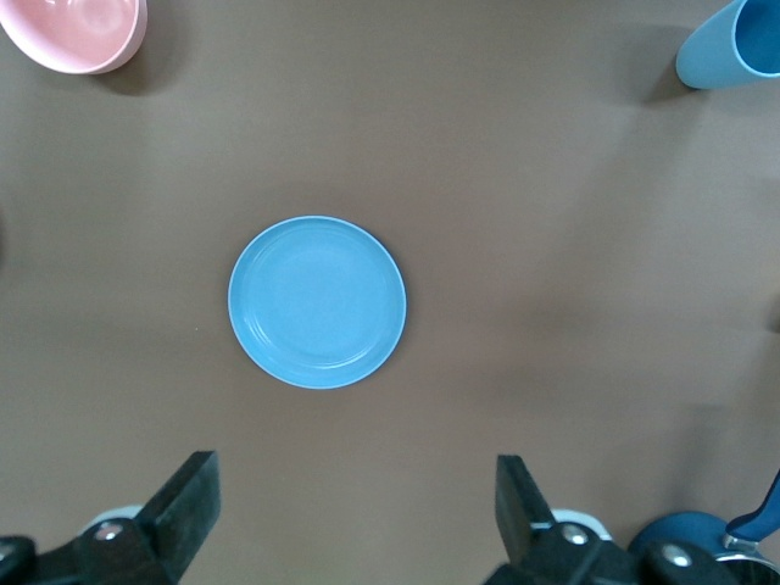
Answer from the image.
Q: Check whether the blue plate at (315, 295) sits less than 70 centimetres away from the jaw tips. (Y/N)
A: Y
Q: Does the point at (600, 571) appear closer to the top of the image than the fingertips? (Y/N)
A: N
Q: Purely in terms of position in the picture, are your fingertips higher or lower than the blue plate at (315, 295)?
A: lower
